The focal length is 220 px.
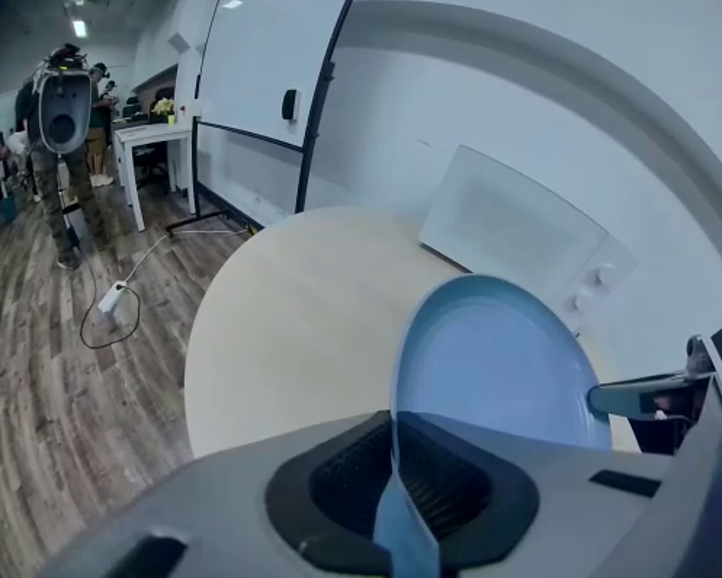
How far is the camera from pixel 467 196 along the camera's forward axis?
16.26 inches

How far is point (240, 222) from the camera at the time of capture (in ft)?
5.659

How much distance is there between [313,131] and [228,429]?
33.70 inches

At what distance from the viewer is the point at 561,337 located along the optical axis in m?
0.173

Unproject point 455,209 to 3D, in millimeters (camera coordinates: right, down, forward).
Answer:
(202, -177, 439)

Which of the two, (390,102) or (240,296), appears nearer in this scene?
(240,296)

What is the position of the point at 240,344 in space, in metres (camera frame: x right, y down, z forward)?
(-0.135, 0.060, 0.227)

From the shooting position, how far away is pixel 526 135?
1.767 ft

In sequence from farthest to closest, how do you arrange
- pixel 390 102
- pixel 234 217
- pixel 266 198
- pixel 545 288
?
1. pixel 234 217
2. pixel 266 198
3. pixel 390 102
4. pixel 545 288

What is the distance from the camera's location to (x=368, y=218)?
590 millimetres

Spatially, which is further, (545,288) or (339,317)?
(545,288)

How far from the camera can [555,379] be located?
0.161 meters

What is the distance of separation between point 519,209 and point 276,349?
1.583 feet

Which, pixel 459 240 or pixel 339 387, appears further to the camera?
pixel 459 240

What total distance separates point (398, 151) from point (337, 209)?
48.5cm

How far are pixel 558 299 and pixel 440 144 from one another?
697mm

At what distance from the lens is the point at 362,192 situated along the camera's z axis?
1009 millimetres

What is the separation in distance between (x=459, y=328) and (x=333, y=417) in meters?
0.143

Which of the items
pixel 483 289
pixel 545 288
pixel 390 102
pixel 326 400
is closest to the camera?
pixel 483 289

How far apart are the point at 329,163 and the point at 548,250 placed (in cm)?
104.7

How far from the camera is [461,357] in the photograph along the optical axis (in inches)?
5.84

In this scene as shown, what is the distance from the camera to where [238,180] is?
61.22 inches

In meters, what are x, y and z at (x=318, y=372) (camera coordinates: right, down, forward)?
(-0.047, 0.089, 0.225)
